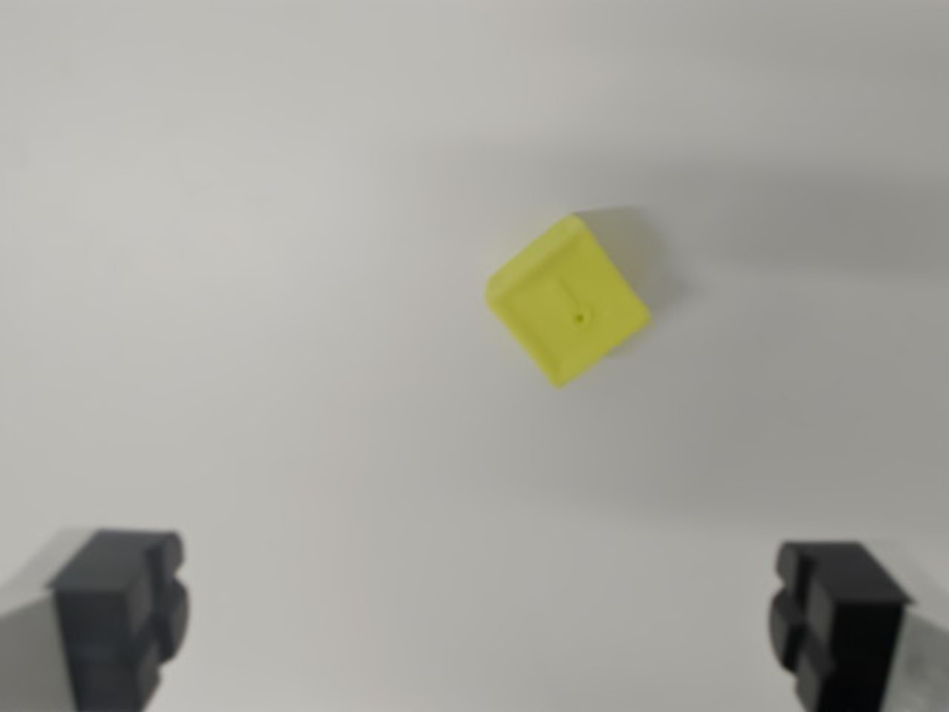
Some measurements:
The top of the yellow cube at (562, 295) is 5.2 cm above the work surface.
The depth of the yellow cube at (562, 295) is 33.0 cm.
